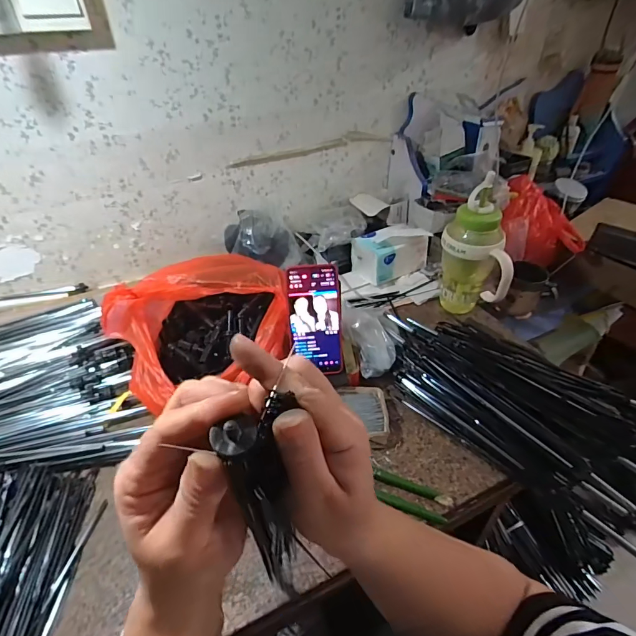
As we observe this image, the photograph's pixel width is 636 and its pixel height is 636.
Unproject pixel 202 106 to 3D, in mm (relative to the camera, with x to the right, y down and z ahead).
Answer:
(-209, -383, 706)

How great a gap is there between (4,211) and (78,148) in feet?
0.56

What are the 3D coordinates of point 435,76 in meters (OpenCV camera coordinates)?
(0.267, -0.549, 0.885)

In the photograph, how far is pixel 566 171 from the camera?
3.677 ft

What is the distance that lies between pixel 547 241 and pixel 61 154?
1.00 m

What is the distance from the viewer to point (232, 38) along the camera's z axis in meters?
0.66

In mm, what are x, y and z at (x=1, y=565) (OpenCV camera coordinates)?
(-353, 277, 435)

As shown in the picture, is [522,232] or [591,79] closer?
[522,232]

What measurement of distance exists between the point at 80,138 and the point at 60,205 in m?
0.13

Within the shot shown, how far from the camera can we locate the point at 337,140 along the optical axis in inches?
34.22

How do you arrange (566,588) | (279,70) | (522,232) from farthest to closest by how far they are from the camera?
(566,588) > (522,232) > (279,70)

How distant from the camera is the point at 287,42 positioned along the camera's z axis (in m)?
0.71

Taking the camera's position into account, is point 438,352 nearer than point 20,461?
No

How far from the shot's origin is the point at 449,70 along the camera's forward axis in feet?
2.91

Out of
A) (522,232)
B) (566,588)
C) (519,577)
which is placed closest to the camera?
(519,577)

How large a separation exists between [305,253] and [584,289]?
66.1cm

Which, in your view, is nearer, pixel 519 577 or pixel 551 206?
pixel 519 577

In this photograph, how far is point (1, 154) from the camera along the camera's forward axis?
0.62 meters

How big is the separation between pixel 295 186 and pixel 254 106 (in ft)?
0.63

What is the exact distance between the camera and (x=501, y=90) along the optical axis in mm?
979

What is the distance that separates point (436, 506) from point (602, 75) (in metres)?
1.23

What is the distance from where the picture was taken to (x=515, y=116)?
1018mm

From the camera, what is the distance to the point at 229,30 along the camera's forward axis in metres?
0.65
